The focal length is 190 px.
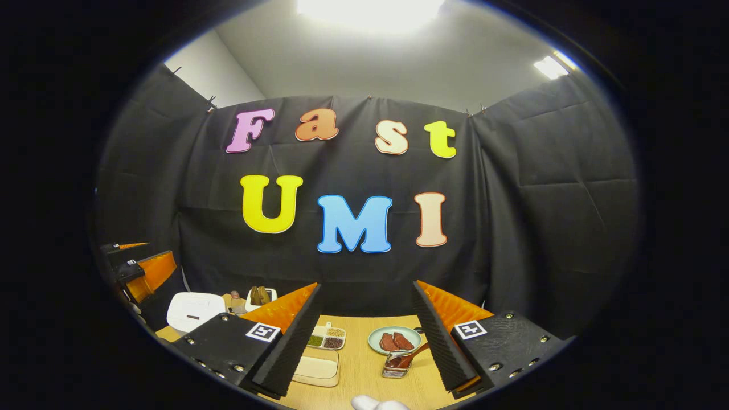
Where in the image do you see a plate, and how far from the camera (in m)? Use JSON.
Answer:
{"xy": [378, 333], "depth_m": 0.543}

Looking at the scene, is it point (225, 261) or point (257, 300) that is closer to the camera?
point (257, 300)

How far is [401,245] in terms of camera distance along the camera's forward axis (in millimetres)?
834

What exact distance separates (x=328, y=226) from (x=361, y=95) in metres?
0.938

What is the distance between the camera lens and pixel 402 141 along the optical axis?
35.45 inches

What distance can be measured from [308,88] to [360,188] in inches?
66.81

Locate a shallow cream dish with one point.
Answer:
(316,368)

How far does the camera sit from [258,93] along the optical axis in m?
1.467

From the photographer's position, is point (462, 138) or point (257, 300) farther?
point (462, 138)

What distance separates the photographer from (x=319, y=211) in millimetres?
804

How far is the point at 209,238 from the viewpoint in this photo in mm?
702

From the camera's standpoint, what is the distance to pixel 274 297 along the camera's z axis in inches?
22.44

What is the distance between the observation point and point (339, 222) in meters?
0.807

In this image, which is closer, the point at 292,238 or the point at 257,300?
the point at 257,300

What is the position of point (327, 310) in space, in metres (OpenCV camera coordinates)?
(-0.185, 0.562, 0.758)

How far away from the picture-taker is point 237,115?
0.784m

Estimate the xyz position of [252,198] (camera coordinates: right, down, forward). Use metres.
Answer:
(-0.544, -0.056, 0.758)

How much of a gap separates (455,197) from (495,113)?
2.482ft

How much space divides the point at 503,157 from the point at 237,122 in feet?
5.139
